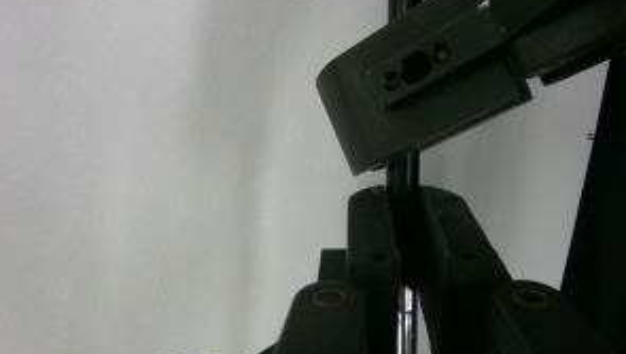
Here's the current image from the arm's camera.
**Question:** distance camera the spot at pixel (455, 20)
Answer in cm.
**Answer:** 7.5 centimeters

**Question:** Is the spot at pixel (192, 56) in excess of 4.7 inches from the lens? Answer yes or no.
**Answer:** yes

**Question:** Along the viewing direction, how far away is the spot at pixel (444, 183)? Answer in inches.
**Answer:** 7.1 inches

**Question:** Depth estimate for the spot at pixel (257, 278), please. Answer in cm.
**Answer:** 18.2 centimeters

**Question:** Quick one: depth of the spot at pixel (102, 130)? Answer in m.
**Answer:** 0.173 meters

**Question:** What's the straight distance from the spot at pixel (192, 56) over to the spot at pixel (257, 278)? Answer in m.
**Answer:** 0.086 meters

